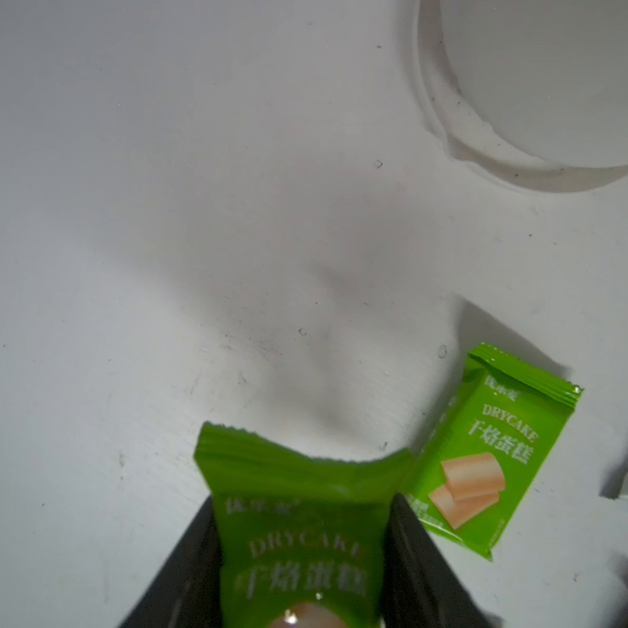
**Is the green cookie packet at x=494, y=435 more than 30 mm in width?**
Yes

**In the real world, how long is the green cookie packet at x=494, y=435? Measure in millimeters. Leave out the unit.**
76

**Estimate how far from the lens the green cookie packet at x=494, y=435 is. Measure in millimeters. Leave out the unit.**
145

